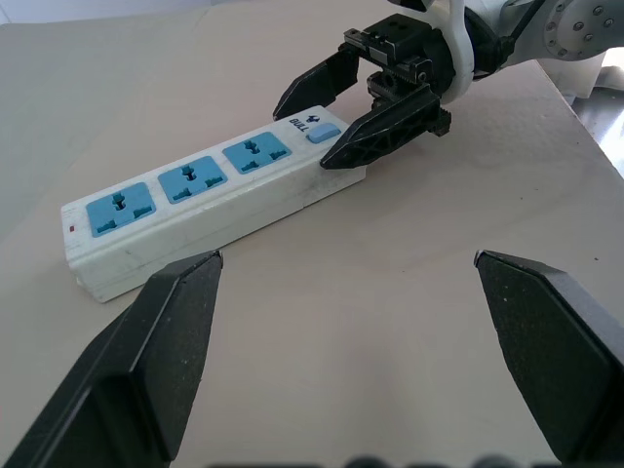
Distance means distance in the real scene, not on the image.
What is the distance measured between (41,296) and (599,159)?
36.1 cm

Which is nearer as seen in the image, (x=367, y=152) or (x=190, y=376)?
(x=190, y=376)

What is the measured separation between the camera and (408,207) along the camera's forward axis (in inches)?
9.50

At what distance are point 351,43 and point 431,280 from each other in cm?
16.7

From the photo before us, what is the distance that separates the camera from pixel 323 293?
0.668 feet

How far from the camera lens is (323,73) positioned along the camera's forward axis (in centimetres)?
26.7

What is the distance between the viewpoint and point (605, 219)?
219 millimetres

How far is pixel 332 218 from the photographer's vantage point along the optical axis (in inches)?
9.57

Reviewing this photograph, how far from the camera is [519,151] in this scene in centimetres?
26.8

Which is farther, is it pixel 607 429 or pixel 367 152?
pixel 367 152

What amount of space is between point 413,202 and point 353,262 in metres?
0.061

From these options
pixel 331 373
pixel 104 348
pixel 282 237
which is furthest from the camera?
pixel 282 237

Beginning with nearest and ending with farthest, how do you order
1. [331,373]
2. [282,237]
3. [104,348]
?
1. [104,348]
2. [331,373]
3. [282,237]

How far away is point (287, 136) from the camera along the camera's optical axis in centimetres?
24.2

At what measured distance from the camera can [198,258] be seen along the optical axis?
9.0 centimetres

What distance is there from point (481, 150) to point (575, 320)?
0.765 feet

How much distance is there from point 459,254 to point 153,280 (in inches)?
6.92

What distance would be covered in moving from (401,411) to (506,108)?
0.260 meters

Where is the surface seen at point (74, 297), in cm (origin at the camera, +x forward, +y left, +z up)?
(21.9, 13.6, -3.6)

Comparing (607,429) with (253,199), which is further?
(253,199)

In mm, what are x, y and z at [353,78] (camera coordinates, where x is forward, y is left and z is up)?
(279, -30, 115)

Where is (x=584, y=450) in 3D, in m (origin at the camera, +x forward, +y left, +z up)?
(0.065, -0.046, -0.037)

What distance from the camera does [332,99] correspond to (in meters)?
0.284
